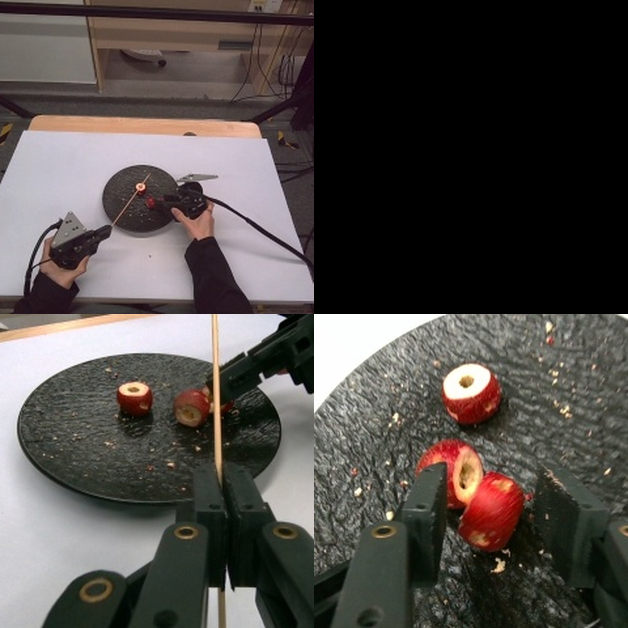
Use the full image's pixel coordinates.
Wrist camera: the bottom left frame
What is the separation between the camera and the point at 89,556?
0.552 ft

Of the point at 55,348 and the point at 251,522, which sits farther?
the point at 55,348

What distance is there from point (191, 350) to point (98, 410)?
0.636ft

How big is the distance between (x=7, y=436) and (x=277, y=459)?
0.22 meters

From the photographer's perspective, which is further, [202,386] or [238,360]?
[202,386]

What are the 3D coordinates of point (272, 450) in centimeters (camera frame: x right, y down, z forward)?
(8.6, -1.5, 20.2)

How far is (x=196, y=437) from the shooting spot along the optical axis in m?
0.23

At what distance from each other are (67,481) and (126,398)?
9.5 centimetres

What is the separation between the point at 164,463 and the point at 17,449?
0.385 feet

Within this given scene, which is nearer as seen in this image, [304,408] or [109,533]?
[109,533]

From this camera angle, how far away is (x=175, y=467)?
7.99 inches

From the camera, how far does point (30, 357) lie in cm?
34.5

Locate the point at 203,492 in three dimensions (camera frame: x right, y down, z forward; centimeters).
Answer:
(1.4, 0.7, 8.6)

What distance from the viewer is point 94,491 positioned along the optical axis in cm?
17.3

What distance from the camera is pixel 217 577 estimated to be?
77 mm

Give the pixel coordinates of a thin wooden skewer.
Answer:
(216, 393)

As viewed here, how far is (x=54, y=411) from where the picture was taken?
0.24 meters

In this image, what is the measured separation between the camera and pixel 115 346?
0.38 metres
